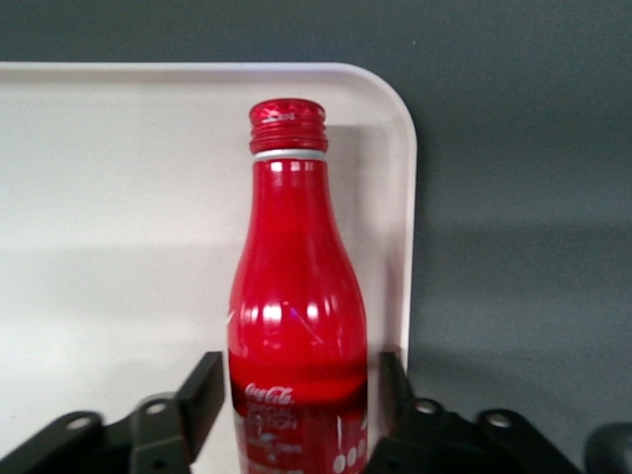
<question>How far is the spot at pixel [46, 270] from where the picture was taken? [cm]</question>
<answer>17.8 centimeters</answer>
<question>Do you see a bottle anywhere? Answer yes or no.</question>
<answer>yes</answer>
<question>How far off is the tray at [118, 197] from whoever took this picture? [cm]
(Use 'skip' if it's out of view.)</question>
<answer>17.4 centimeters</answer>
